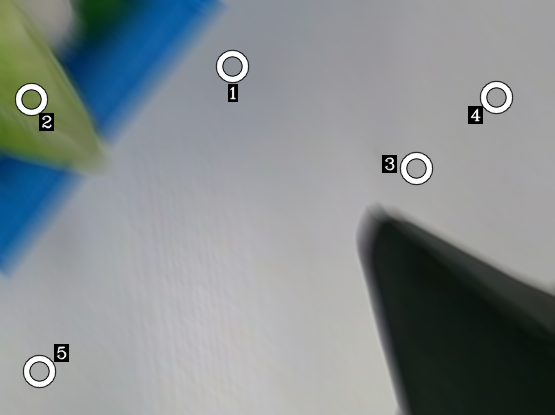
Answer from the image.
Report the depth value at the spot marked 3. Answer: 16.6 in
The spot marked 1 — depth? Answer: 15.4 in
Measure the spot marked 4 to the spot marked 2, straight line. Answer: 10.7 in
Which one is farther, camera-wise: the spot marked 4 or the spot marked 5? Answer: the spot marked 4
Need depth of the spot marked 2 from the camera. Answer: 9.4 in
